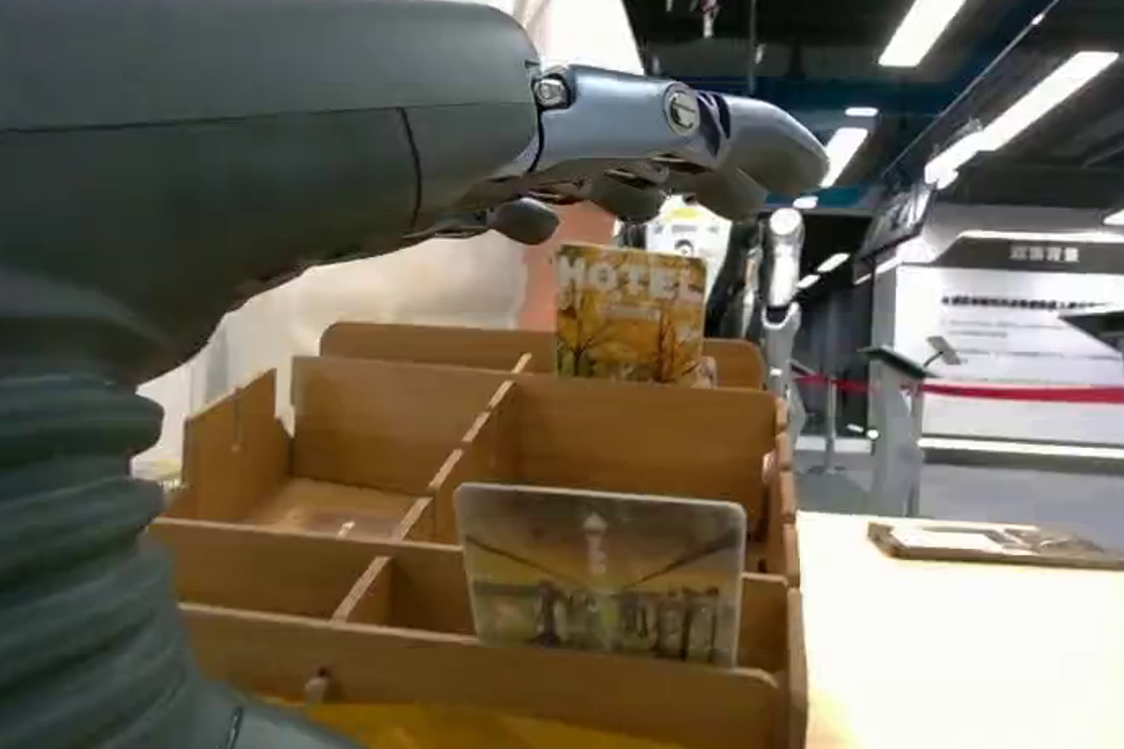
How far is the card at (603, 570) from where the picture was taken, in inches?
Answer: 5.3 in
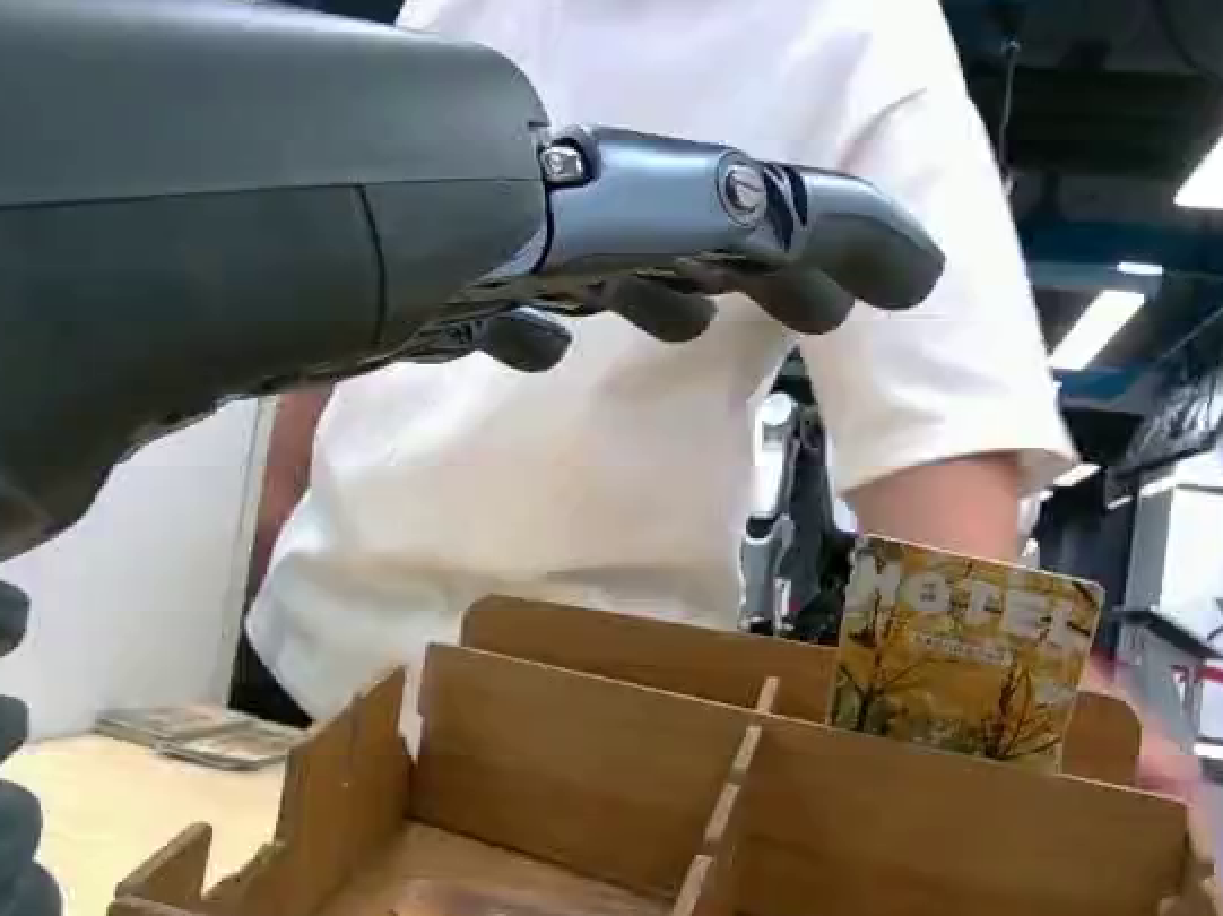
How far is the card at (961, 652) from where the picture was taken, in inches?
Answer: 8.7 in
